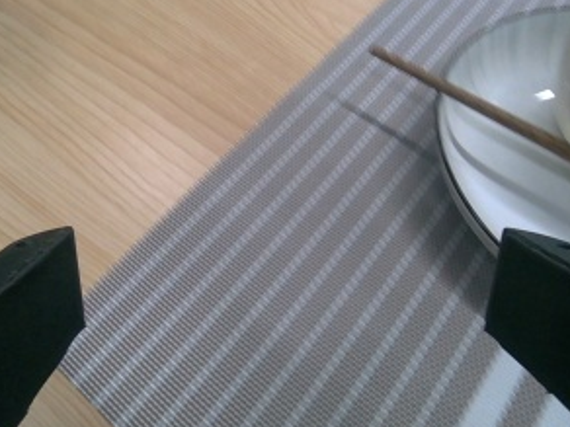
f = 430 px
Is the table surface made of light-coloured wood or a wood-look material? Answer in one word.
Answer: Yes
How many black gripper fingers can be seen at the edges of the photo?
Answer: There are two black gripper fingers.
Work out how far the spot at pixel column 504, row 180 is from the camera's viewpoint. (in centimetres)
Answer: 21.5 cm.
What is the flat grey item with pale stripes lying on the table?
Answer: It is a placemat.
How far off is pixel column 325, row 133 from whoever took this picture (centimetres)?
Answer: 23.1 cm.
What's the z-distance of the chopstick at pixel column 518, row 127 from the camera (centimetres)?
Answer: 19.4 cm.
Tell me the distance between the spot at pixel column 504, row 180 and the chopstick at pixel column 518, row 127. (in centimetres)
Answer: 3.0 cm.
